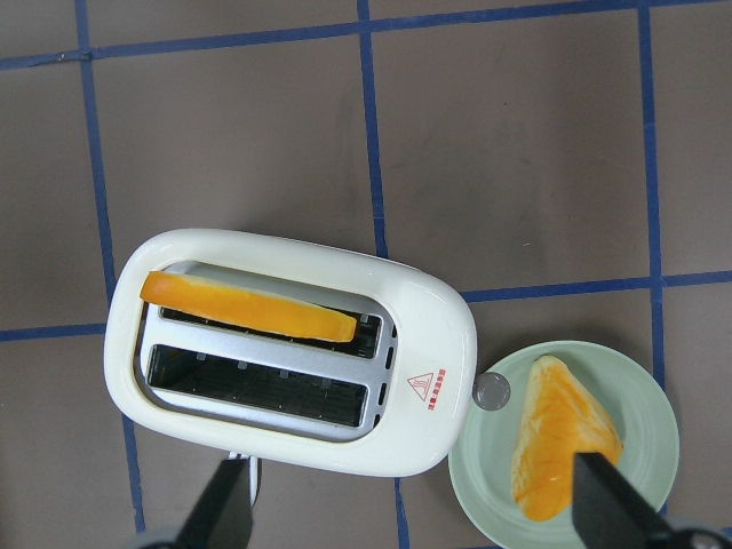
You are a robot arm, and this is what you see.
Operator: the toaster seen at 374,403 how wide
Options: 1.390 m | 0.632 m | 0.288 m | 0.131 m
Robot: 0.131 m
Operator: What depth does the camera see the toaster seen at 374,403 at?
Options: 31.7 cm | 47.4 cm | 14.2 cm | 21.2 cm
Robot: 31.7 cm
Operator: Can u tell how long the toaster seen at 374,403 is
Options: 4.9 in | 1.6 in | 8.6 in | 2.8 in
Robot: 8.6 in
